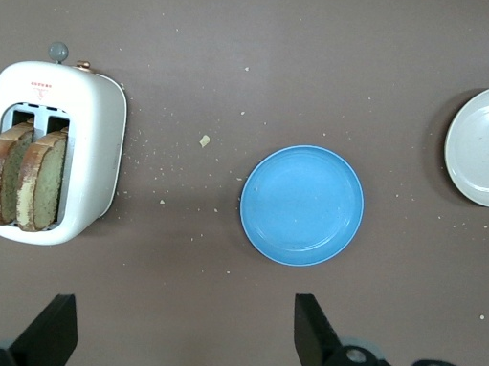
- Is the toaster inside a full-height crop that spans from the image's right edge to the gripper?
A: no
B: yes
- A
- Left or right: which direction should I push the toaster to close its gap with the photo's centre line?
A: right
B: left
- A
